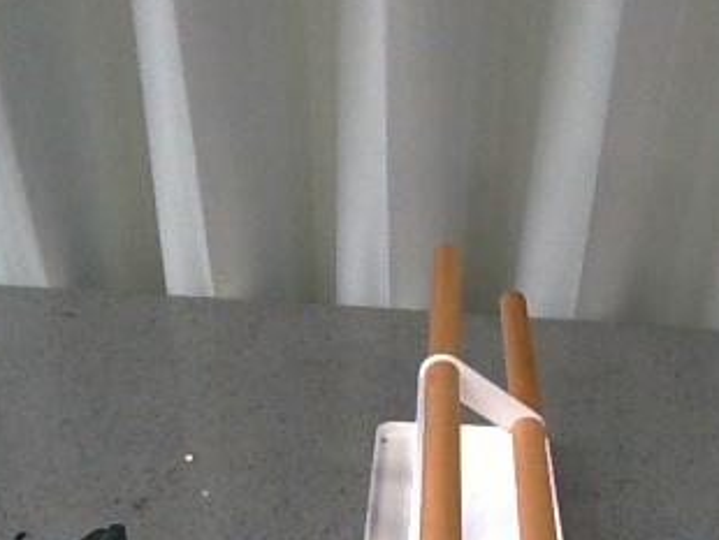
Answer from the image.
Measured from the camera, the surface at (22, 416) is 0.61m away.
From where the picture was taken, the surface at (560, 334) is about 0.73m away.
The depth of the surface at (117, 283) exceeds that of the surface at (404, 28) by 0.18m.
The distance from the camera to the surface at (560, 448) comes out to 0.59m.
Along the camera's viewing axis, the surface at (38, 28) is 0.70m out.
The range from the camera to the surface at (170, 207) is 0.74m.
